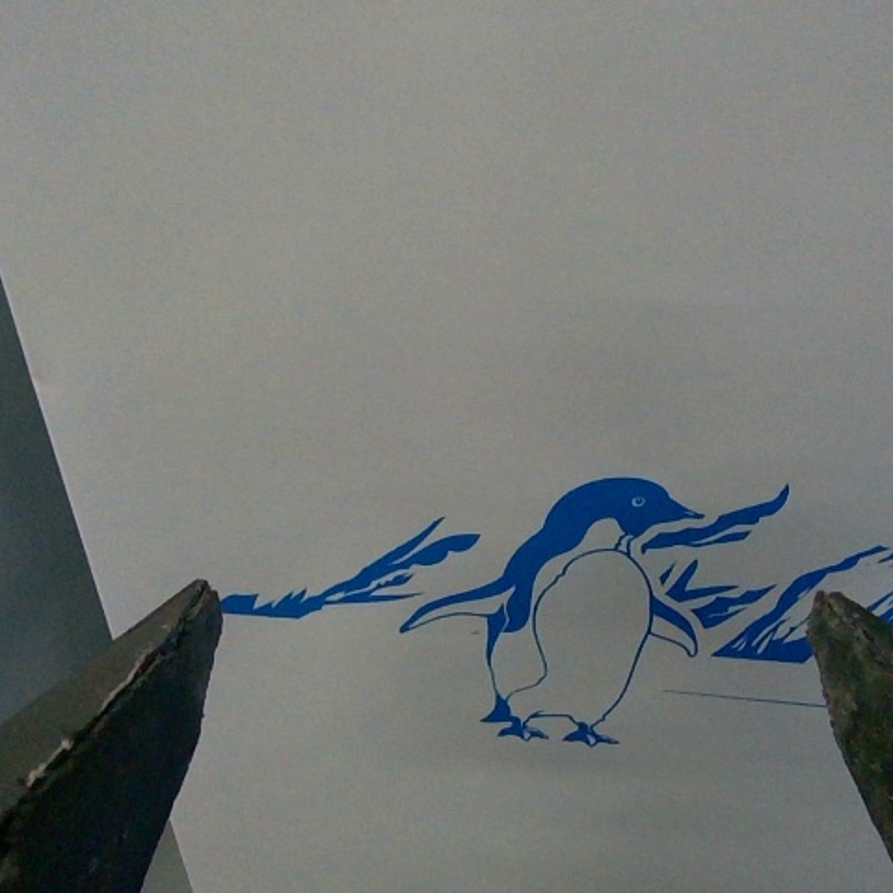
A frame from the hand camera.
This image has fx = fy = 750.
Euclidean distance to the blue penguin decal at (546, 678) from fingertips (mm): 193
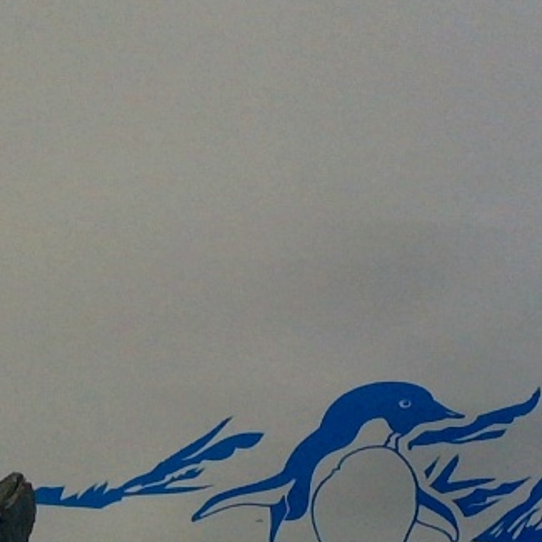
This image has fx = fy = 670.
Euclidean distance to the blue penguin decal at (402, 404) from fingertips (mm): 146
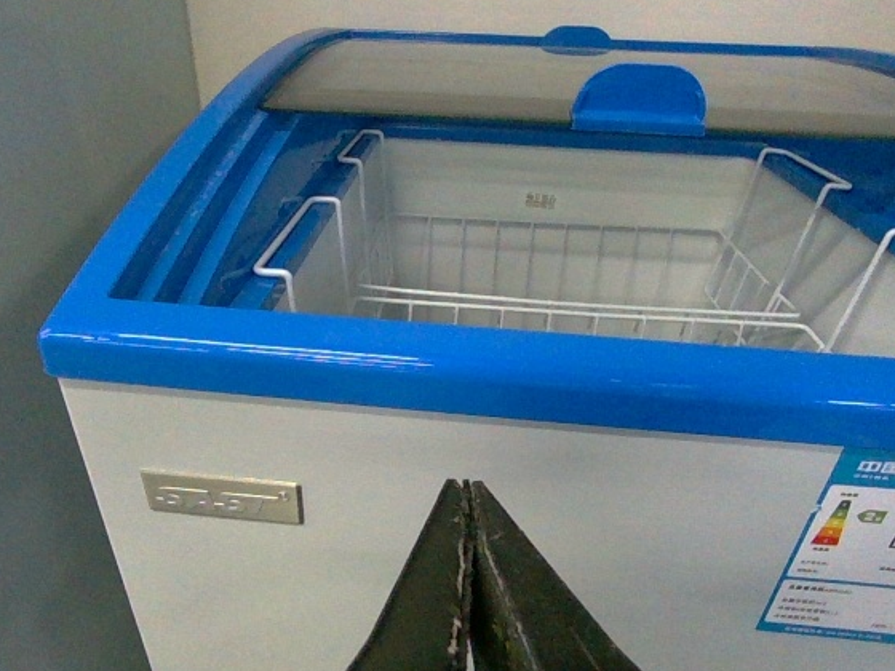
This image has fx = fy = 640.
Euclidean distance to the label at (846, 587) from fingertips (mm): 258
